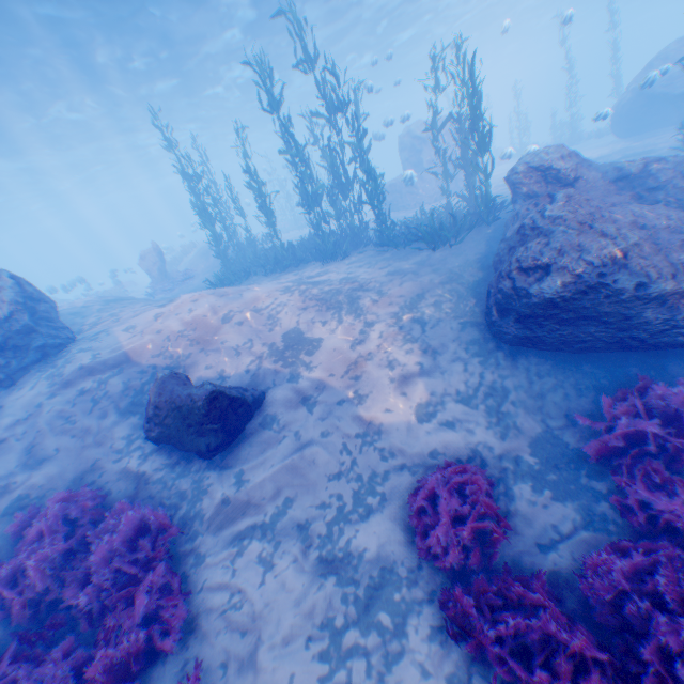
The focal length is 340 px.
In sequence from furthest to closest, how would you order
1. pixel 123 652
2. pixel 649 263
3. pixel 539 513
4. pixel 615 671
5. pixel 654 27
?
pixel 654 27
pixel 649 263
pixel 539 513
pixel 123 652
pixel 615 671

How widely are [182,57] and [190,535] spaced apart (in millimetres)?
27874

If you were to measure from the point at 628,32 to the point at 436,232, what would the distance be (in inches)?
4081

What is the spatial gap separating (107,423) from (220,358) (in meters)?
2.67

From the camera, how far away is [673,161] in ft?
25.9

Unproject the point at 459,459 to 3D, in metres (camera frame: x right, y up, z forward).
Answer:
(1.92, -1.92, 5.62)

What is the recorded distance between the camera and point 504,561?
427 cm

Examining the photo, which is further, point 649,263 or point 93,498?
point 93,498

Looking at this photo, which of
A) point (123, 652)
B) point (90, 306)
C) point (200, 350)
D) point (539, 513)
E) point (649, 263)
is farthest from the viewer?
point (90, 306)

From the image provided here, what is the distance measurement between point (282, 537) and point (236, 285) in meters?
11.9

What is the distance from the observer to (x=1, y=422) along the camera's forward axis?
7.53m

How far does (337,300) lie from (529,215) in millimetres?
4699

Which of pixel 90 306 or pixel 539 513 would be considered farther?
pixel 90 306

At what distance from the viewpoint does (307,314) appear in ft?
28.9

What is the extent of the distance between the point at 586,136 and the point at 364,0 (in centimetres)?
1919

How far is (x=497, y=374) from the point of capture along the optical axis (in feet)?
21.5

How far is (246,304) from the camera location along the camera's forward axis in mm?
9484

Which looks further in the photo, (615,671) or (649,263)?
(649,263)

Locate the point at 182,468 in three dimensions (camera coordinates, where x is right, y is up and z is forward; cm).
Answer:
(-303, -241, 650)

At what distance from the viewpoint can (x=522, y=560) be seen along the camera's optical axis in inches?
175

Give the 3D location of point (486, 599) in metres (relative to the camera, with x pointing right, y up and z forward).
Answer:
(1.68, -2.97, 3.96)

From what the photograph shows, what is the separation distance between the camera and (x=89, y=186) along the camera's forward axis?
46188 mm

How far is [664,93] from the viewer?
16234 millimetres
